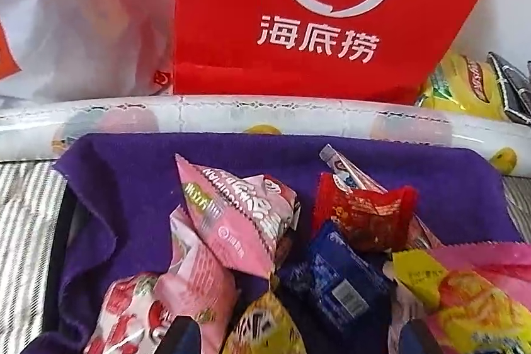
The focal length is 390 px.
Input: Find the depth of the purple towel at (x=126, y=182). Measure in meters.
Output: 0.256m.
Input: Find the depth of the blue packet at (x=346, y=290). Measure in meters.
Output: 0.234m.
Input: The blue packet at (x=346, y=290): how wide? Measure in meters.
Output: 0.058m.
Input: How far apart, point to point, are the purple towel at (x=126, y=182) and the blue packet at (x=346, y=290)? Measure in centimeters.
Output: 17.0cm.
